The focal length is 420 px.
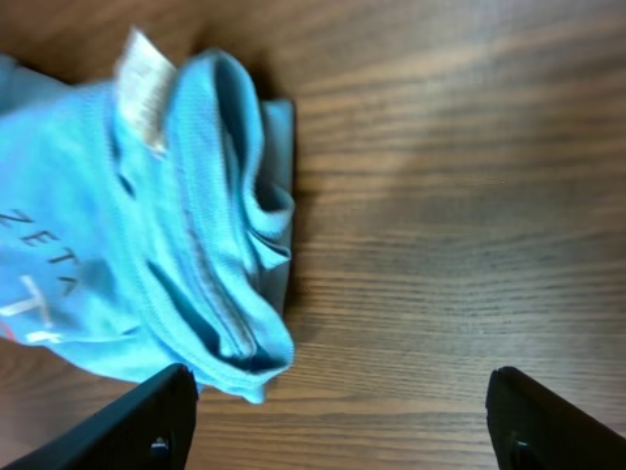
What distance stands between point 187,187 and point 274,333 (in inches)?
2.99

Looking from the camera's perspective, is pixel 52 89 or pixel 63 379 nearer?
pixel 52 89

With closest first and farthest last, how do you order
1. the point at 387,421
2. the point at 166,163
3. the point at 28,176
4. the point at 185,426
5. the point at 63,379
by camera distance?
1. the point at 185,426
2. the point at 166,163
3. the point at 28,176
4. the point at 387,421
5. the point at 63,379

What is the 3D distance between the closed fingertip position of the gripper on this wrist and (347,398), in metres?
0.156

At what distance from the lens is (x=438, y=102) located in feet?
0.516

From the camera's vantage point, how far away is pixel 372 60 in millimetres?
162

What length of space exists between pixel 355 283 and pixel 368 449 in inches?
4.39

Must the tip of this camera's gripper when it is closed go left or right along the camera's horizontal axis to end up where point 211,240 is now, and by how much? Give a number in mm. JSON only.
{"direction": "left", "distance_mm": 46}

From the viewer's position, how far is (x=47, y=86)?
8.35 inches

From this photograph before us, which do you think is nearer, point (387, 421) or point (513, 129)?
point (513, 129)

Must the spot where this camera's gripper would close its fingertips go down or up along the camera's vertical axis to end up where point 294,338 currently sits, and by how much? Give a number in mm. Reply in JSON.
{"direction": "down", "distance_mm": 23}

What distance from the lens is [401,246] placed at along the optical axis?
0.187m

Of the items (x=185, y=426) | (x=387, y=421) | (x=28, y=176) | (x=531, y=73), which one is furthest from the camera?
(x=387, y=421)

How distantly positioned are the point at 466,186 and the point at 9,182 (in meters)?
0.203

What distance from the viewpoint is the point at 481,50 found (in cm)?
14.4

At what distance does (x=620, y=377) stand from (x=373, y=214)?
0.123 m

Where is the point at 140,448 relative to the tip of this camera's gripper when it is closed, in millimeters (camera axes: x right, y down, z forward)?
(-35, 2, -22)

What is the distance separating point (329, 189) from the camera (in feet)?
0.631

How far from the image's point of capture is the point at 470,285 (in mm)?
180

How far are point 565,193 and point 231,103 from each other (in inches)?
5.08

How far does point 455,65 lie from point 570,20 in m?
0.038

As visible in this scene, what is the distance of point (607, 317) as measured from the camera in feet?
0.524

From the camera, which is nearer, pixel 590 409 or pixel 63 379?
pixel 590 409

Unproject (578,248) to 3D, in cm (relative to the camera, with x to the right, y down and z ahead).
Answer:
(10.2, 0.5, 15.5)

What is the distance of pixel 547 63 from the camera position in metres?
0.137

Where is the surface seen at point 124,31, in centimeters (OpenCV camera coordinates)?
(-9.0, -9.7, 20.8)

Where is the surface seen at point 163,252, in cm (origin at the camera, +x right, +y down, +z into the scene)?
(-6.1, 0.7, 17.8)
